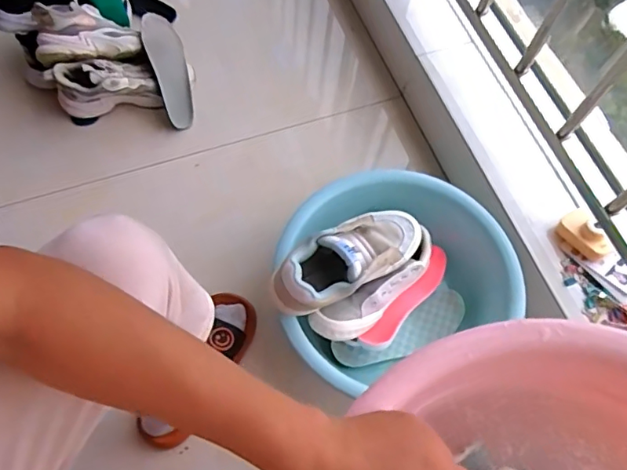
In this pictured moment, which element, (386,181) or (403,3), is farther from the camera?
(403,3)

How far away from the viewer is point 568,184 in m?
0.841

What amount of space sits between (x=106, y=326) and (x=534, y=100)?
2.429ft

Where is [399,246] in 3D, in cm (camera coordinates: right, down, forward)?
(12.5, 1.7, 77.0)

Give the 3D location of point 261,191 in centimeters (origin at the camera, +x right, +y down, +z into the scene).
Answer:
(-9.5, -7.9, 96.2)

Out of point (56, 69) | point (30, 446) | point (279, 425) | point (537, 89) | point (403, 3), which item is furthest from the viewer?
point (403, 3)

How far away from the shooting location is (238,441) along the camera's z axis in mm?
325

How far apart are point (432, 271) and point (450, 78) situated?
0.356m

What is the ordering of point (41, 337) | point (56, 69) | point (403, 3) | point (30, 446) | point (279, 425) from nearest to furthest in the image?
point (41, 337) → point (279, 425) → point (30, 446) → point (56, 69) → point (403, 3)

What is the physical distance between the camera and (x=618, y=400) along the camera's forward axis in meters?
0.478

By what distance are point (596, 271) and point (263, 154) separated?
0.596 meters

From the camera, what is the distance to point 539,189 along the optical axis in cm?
86.7

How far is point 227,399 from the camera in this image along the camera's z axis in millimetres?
325

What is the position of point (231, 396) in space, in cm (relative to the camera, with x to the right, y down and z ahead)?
(-5.1, 10.2, 32.7)

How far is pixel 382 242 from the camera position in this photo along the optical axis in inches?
30.20

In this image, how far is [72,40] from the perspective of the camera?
0.913m

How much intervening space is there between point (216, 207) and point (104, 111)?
0.296 metres

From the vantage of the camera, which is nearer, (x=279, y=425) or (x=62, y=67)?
(x=279, y=425)

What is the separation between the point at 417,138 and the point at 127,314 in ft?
3.143

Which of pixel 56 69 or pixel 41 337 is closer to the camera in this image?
pixel 41 337

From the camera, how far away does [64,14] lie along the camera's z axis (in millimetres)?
923

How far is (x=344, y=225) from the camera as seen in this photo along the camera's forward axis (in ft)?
2.587

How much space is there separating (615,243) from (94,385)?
737 millimetres
